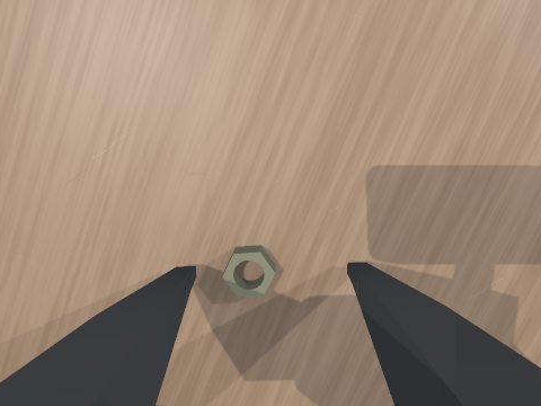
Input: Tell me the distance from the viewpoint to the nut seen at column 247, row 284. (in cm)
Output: approximately 18.0 cm
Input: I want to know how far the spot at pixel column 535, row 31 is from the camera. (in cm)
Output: approximately 16.2 cm
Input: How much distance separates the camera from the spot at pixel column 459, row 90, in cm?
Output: approximately 16.7 cm
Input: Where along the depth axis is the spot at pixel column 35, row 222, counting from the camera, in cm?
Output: approximately 18.2 cm
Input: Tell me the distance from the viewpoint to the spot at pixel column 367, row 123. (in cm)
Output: approximately 17.1 cm
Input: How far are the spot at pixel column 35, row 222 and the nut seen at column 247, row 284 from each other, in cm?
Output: approximately 9.5 cm
